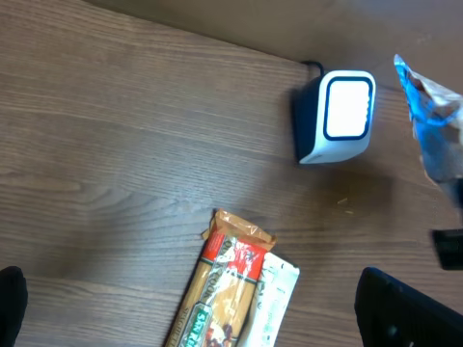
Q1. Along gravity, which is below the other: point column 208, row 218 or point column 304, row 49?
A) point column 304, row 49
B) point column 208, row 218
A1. B) point column 208, row 218

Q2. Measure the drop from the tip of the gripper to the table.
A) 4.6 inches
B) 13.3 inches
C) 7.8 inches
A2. B) 13.3 inches

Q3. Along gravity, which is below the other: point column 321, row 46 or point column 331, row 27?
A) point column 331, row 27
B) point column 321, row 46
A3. B) point column 321, row 46

